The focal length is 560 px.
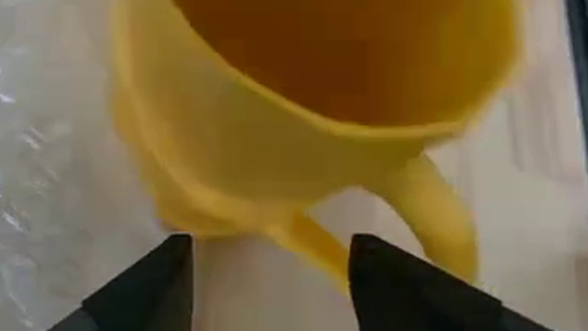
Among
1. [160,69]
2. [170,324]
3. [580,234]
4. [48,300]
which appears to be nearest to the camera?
[170,324]

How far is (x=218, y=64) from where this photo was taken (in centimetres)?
9.9

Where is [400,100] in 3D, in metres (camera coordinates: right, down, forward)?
(0.027, -0.017, 0.152)

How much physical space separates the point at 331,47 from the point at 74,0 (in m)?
0.097

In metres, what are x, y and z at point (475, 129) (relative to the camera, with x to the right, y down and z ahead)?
(0.077, -0.016, 0.250)

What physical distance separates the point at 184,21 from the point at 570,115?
0.232m

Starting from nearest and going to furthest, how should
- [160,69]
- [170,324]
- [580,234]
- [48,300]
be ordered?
[170,324] → [160,69] → [48,300] → [580,234]

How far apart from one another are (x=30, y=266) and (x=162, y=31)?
8.9cm

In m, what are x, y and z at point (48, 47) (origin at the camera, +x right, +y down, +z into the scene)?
(-0.085, -0.041, 0.182)

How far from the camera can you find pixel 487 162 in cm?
24.5

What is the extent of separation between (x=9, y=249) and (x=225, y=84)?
3.80 inches

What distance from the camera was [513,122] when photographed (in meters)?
0.261

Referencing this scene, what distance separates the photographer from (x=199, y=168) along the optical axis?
118mm

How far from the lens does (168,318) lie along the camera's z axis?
0.251 feet

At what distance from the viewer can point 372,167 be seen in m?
0.110

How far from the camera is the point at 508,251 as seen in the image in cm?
23.1

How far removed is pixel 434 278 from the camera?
0.288 feet

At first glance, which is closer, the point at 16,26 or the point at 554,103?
the point at 16,26

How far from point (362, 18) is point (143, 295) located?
0.111m

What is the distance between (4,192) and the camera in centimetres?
15.8

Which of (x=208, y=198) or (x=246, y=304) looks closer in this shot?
(x=208, y=198)

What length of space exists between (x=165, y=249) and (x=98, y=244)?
0.079m
